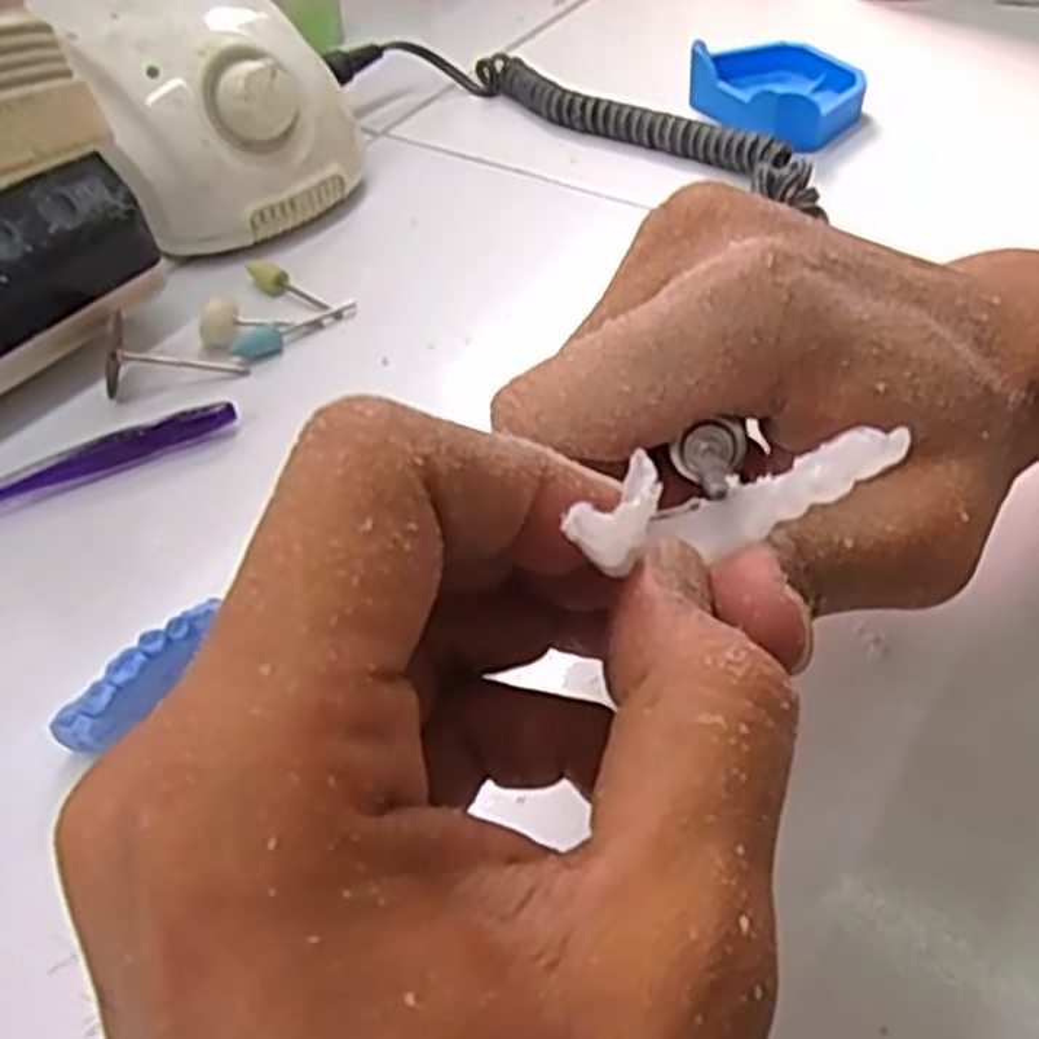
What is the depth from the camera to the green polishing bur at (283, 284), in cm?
39.0
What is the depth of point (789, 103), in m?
0.449
